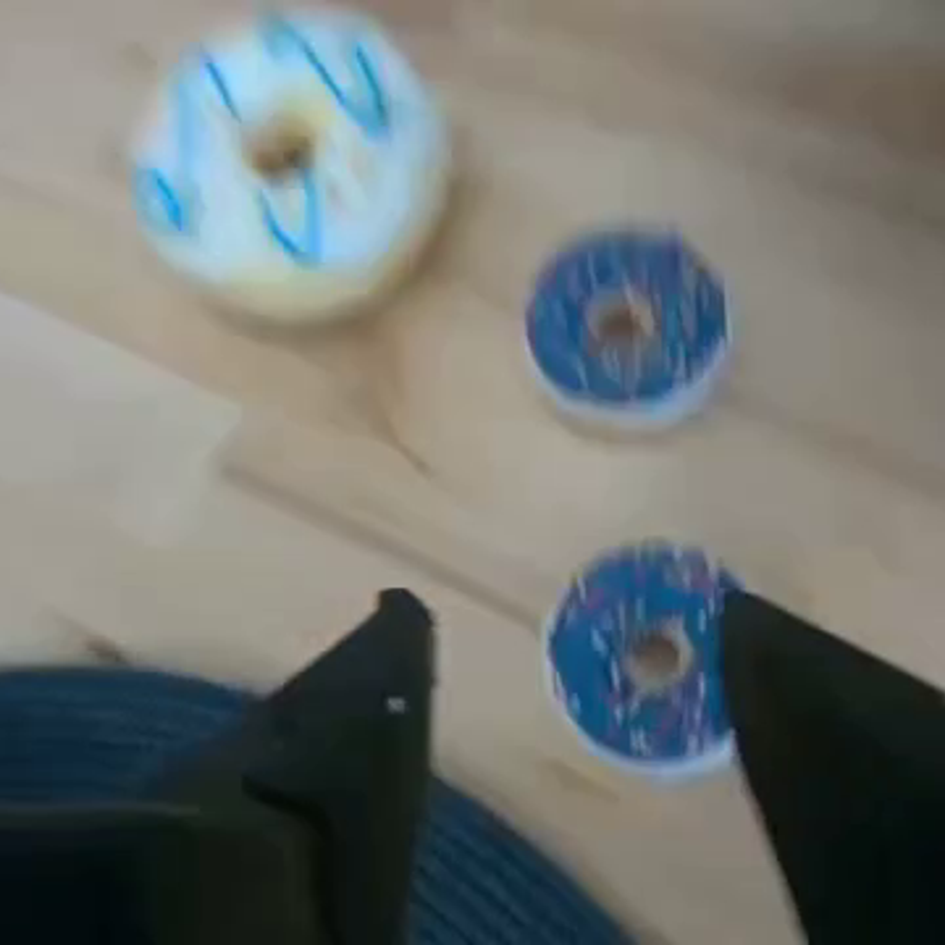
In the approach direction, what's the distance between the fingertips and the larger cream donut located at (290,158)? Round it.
Around 13 cm forward.
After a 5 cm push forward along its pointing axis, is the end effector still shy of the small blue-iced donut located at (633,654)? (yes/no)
yes
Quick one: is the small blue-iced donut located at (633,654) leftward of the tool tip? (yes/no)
no
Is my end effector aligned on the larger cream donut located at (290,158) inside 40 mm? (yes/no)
no
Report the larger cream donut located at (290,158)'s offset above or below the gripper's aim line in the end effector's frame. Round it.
The gripper should go 5 cm up.
